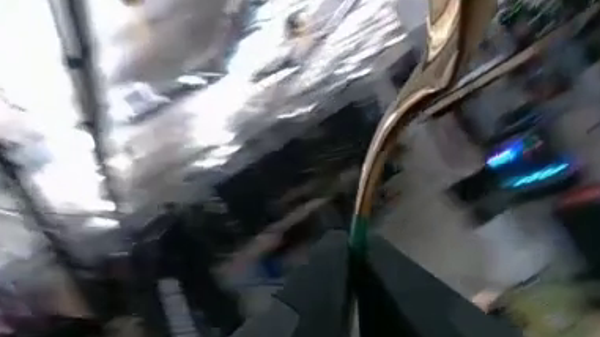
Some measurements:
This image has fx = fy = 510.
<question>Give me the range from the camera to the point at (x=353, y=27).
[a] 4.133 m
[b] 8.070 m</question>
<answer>a</answer>
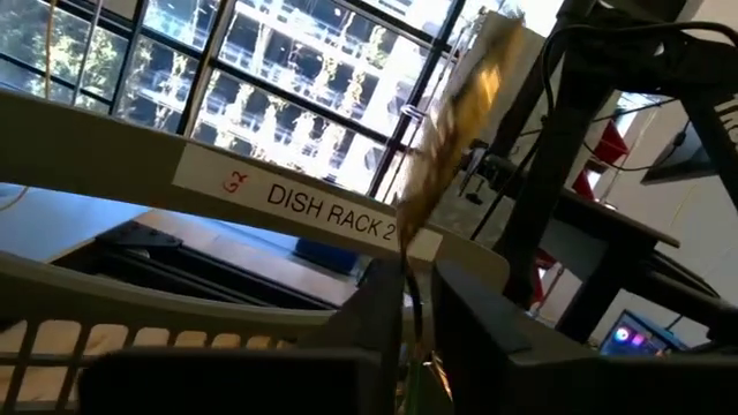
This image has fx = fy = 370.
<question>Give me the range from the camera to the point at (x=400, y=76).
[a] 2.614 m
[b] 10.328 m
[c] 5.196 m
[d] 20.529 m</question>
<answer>a</answer>
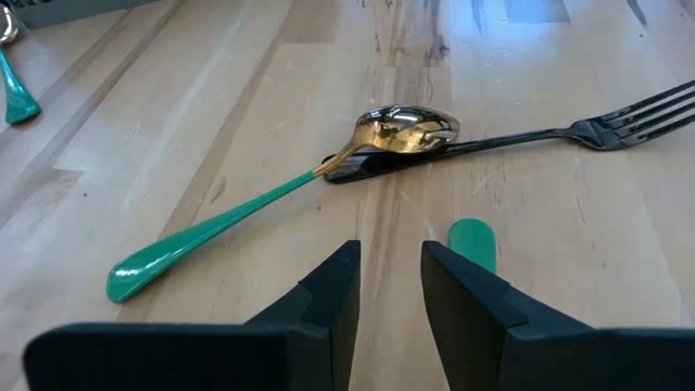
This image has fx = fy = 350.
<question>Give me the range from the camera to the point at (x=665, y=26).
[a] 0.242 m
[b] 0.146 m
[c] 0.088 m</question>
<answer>a</answer>
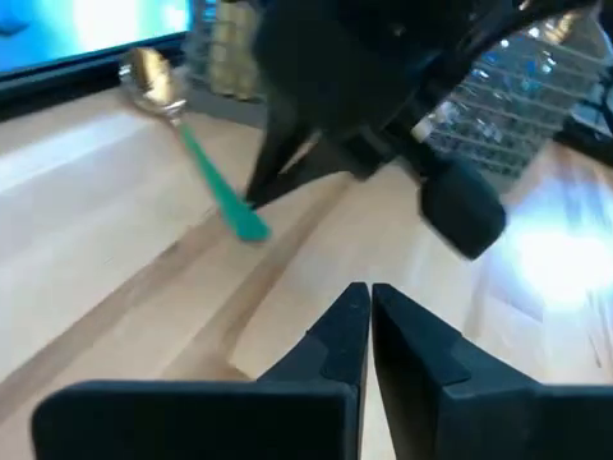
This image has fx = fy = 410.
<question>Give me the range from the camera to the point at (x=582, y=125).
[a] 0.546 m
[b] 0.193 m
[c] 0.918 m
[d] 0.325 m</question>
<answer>a</answer>
